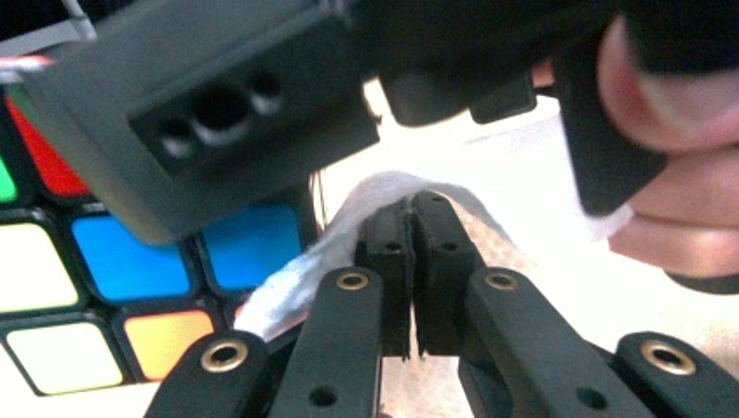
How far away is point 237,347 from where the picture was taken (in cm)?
6.8

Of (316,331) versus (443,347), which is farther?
(443,347)

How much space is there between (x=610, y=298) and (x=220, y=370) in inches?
8.05

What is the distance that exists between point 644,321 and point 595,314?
0.87 inches

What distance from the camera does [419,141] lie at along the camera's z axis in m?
0.331

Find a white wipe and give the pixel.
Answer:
(297, 269)

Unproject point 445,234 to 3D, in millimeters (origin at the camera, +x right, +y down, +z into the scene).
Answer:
(19, 6, 95)

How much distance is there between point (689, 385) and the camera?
0.191 ft

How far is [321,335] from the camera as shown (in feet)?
0.221

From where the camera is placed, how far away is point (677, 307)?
0.628 ft

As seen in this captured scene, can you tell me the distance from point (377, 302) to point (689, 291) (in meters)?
0.206

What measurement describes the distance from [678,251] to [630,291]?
0.155 metres

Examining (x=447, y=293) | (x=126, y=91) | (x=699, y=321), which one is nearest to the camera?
(x=126, y=91)

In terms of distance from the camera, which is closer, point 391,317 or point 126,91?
point 126,91

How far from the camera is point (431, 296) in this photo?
9.0cm

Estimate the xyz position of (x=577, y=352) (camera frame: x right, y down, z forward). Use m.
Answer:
(0.035, 0.024, 0.062)

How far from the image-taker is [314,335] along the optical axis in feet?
0.221

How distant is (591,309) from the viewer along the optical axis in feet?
0.638
